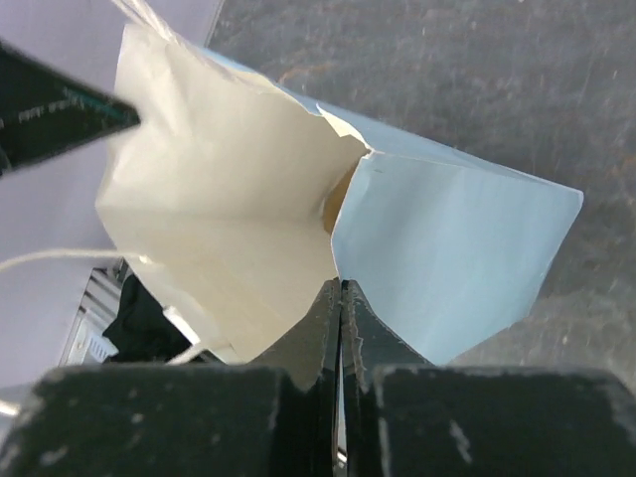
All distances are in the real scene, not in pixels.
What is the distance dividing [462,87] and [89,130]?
38.6 centimetres

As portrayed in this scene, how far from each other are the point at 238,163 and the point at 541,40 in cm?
35.4

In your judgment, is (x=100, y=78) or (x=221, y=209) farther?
(x=100, y=78)

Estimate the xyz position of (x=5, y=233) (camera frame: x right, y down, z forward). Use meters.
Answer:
(-0.463, -0.008, 0.665)

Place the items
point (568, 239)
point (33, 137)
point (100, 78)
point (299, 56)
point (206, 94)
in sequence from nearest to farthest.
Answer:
point (33, 137)
point (206, 94)
point (568, 239)
point (299, 56)
point (100, 78)

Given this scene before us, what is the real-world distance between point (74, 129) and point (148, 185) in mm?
56

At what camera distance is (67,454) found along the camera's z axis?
1.20 inches

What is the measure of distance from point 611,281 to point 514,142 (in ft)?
0.550

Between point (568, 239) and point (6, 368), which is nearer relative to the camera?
point (568, 239)

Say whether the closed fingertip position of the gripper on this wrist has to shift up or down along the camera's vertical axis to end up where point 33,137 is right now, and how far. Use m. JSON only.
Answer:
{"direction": "up", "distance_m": 0.071}

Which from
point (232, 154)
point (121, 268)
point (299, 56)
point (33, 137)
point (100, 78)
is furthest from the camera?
point (121, 268)

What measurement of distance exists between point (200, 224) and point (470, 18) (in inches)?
15.45

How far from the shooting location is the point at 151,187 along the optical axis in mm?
295

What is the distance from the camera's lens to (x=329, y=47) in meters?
0.583

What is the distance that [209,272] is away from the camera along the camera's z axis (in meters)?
0.280

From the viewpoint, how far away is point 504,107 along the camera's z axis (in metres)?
0.451

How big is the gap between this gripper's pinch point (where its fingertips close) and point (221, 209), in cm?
20.8

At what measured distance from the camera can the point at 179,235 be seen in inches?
11.85

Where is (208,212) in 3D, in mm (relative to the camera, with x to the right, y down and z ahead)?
(-82, -20, 329)

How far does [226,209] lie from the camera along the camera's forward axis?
1.111 feet

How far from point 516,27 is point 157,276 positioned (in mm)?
446

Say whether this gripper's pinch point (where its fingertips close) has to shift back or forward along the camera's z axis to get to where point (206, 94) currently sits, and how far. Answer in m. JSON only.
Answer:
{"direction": "forward", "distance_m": 0.130}

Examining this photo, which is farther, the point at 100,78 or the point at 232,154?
the point at 100,78

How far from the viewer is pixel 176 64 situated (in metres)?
0.262

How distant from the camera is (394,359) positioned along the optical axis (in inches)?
3.13

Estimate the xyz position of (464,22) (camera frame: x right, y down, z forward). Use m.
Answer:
(0.170, -0.251, 0.486)

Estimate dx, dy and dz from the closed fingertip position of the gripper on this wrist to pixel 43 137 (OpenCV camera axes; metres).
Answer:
(-0.156, -0.072, 0.091)
